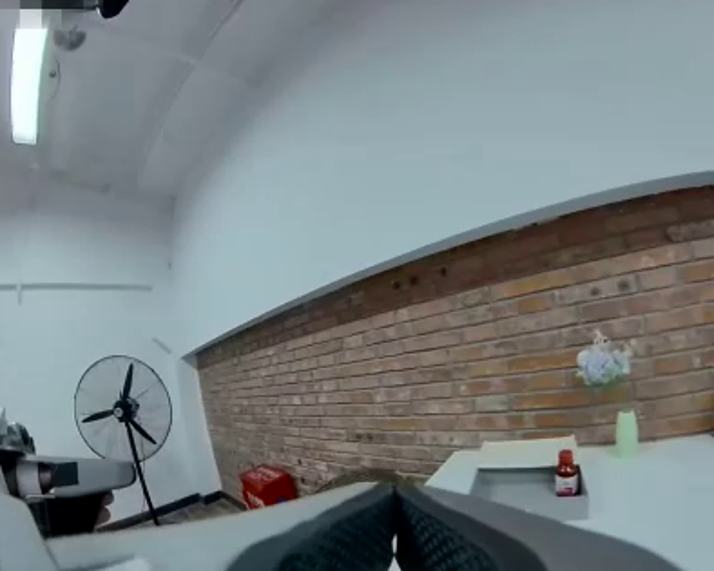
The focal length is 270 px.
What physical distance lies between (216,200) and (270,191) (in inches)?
32.90

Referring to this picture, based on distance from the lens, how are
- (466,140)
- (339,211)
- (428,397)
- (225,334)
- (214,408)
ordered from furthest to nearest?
(214,408), (225,334), (339,211), (428,397), (466,140)

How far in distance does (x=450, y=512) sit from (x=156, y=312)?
3.238 m

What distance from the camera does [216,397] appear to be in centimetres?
212.1

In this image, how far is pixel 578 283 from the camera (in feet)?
2.069

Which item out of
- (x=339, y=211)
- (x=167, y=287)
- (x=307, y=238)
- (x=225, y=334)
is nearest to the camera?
(x=339, y=211)

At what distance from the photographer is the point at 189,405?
2.368m

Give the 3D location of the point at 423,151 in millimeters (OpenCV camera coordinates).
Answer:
(204, -448, 873)

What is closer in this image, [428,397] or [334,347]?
[428,397]

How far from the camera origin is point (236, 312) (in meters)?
1.614

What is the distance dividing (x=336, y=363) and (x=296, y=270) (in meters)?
0.451

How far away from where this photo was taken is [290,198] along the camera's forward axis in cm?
133.5

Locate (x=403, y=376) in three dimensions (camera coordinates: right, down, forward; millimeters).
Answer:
(169, 335, 966)

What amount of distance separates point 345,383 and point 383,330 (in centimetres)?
31.3

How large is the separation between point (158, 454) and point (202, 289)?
5.417 ft

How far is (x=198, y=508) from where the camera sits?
1932 millimetres

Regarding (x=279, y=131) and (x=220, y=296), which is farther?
(x=220, y=296)

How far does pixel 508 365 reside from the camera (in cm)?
72.5

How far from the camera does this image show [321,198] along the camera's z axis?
117.8cm

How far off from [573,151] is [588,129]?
8.1 cm

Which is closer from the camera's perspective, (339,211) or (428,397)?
(428,397)

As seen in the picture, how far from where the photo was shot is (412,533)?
0.071 metres

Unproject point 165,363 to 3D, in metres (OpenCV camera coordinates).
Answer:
(-1.927, 0.680, 2.417)
